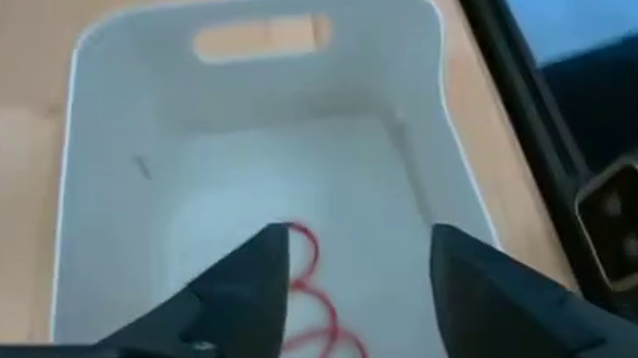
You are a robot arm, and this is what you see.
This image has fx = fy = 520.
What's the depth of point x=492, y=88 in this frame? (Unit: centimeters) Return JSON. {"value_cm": 28.7}
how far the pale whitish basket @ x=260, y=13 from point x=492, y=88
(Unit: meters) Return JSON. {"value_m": 0.148}
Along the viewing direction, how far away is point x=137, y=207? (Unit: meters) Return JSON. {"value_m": 0.226}
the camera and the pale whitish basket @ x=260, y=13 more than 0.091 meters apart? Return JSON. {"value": true}
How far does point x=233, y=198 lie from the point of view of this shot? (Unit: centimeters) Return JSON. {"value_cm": 24.2}
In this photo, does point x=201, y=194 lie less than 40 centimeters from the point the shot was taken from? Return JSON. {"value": true}
